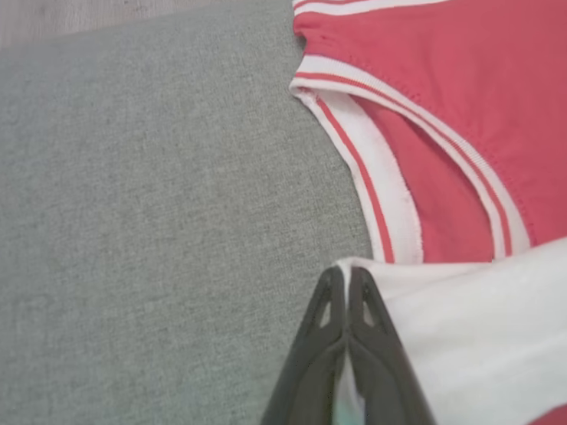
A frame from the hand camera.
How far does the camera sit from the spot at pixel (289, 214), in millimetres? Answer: 162 millimetres
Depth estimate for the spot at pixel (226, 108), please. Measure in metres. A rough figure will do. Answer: 0.20 metres
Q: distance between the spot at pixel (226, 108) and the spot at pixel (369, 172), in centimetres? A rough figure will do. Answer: 8 centimetres
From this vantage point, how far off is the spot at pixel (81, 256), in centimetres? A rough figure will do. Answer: 17 centimetres
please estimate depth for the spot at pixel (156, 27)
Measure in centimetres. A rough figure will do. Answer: 25 centimetres
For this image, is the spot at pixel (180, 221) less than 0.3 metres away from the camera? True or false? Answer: true
